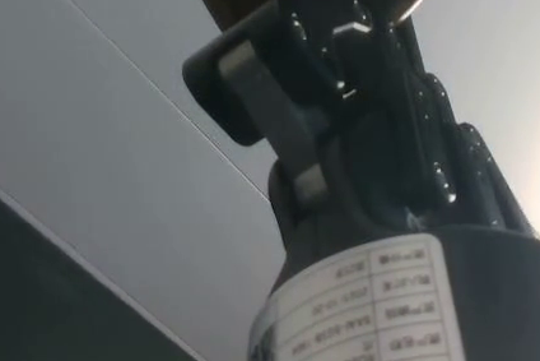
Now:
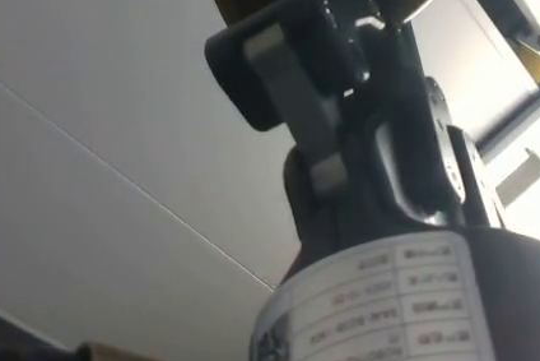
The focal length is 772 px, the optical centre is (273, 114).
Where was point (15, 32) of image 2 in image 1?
[165, 26]
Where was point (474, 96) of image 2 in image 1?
out of view
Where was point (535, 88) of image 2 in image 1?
out of view
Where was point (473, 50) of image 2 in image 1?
out of view
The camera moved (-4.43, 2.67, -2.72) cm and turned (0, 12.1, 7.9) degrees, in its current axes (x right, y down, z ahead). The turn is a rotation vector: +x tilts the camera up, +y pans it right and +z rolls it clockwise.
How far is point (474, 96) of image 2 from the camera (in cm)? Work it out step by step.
In image 1: out of view, so can't triangulate
Estimated depth ≈ 161.2 cm
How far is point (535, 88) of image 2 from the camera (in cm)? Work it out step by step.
In image 1: out of view, so can't triangulate
Estimated depth ≈ 169.3 cm
